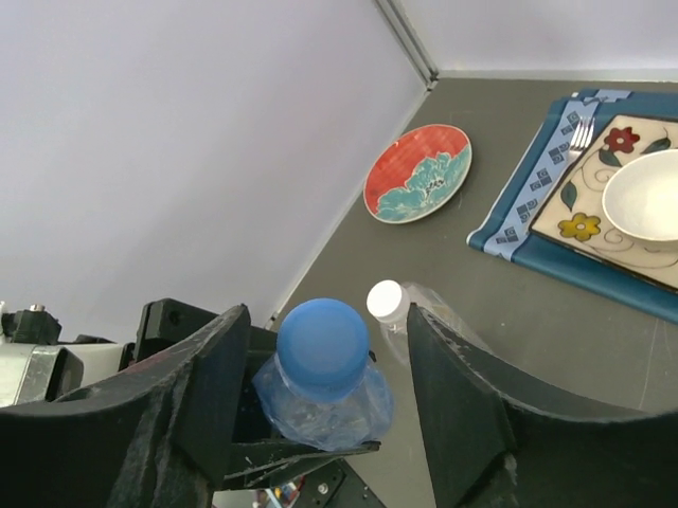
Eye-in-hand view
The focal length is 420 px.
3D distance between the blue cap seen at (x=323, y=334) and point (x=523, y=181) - 59.6 cm
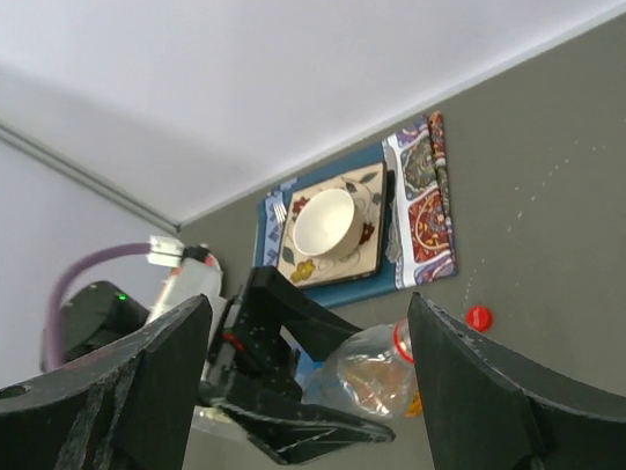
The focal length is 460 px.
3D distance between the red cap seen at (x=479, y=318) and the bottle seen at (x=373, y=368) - 30.2 cm
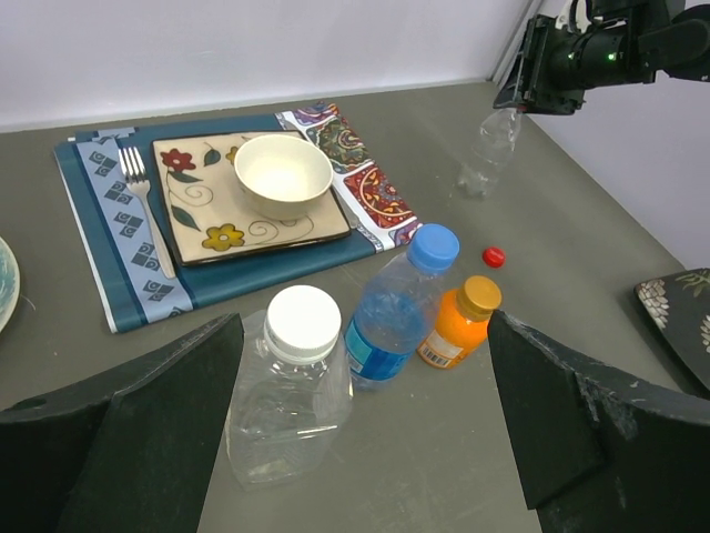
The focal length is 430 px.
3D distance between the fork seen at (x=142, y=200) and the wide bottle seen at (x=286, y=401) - 38.9 cm
